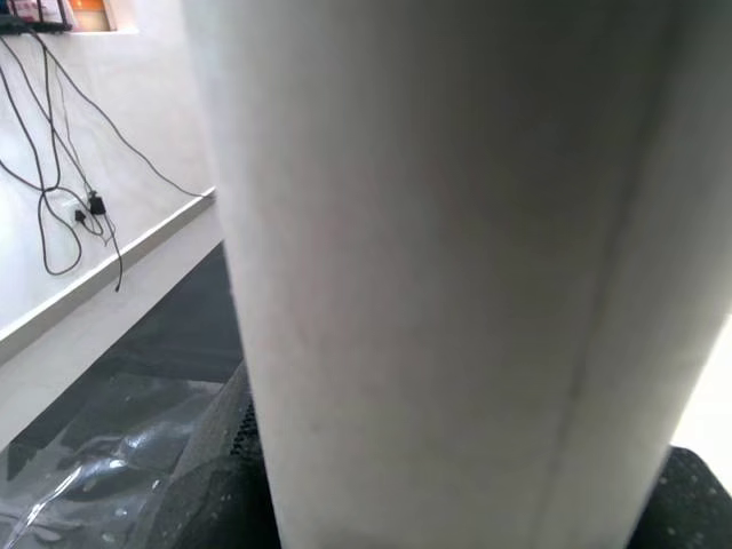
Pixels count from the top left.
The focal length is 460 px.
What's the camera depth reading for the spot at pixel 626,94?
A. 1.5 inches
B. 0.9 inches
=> A
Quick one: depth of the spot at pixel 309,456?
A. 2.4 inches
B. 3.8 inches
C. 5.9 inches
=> A
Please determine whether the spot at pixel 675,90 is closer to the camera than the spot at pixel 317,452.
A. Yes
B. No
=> A
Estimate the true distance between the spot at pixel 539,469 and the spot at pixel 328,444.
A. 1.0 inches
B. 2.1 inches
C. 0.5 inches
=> A
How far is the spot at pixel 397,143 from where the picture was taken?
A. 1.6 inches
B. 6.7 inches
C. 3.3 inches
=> A
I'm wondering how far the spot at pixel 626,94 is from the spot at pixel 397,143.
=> 0.7 inches.
